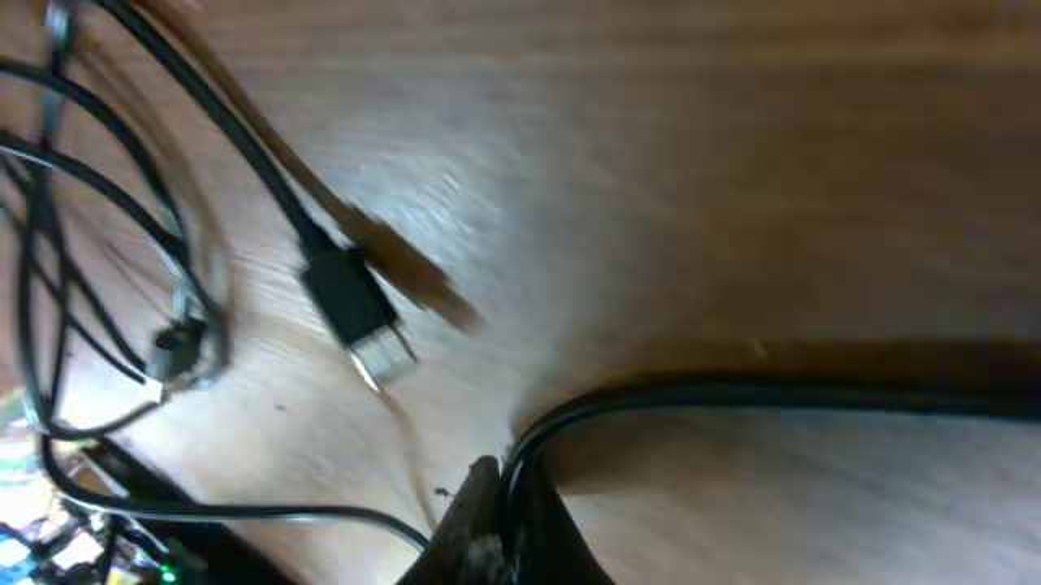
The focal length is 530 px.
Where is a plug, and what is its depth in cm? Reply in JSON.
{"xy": [342, 285], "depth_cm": 8.7}
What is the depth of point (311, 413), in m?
0.14
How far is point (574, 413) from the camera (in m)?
0.08
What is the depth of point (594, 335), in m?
0.07
